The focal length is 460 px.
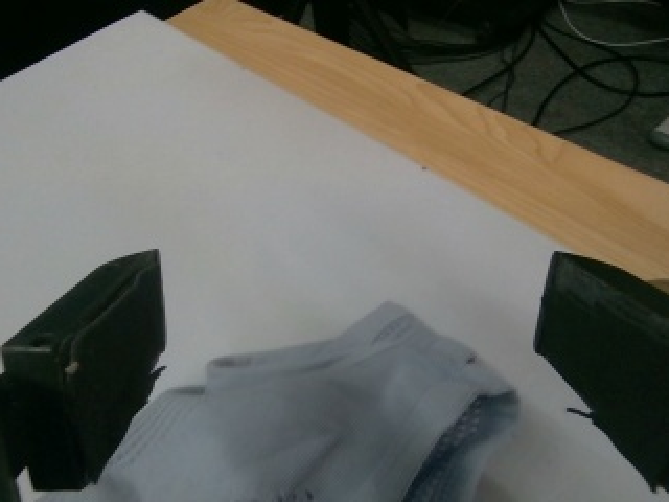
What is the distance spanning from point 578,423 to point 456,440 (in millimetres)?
62

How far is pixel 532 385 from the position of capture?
0.669ft

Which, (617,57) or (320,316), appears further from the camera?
(617,57)

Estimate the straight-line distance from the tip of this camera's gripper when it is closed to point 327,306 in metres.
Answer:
0.127

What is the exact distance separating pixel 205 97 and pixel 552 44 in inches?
58.12

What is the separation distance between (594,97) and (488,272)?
4.355 ft

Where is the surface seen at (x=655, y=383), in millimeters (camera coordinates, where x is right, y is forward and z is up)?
(47, 70, -20)

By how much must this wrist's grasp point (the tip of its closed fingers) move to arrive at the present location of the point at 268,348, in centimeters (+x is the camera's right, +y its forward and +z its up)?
(-3.4, 11.3, -4.2)

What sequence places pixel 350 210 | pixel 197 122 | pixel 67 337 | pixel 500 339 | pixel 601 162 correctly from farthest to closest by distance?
pixel 197 122 > pixel 601 162 > pixel 350 210 > pixel 500 339 > pixel 67 337

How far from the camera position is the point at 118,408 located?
7.2cm

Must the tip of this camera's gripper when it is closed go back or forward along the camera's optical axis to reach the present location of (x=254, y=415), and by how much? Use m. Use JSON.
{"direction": "forward", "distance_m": 0.075}

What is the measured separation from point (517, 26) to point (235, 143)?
1485 millimetres

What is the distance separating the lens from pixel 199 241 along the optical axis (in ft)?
0.900

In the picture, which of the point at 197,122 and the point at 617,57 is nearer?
the point at 197,122

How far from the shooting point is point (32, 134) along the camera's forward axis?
0.368 meters

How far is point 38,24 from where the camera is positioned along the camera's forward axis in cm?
57.6

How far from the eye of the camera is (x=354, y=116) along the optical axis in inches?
14.37

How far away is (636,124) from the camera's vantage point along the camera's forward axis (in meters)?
1.226

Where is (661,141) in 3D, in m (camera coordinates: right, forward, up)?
(0.793, 1.153, 0.267)

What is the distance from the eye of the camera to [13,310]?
256 millimetres

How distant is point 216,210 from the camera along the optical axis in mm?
290

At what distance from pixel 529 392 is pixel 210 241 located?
0.188 m

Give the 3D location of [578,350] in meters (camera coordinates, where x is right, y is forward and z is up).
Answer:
(0.044, 0.085, -0.018)

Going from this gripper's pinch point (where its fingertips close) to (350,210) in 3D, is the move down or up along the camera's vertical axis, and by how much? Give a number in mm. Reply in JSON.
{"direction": "up", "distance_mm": 31}

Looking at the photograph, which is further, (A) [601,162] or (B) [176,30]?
(B) [176,30]

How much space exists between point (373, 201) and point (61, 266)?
0.651 feet

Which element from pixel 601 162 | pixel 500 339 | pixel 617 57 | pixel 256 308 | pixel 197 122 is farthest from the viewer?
pixel 617 57
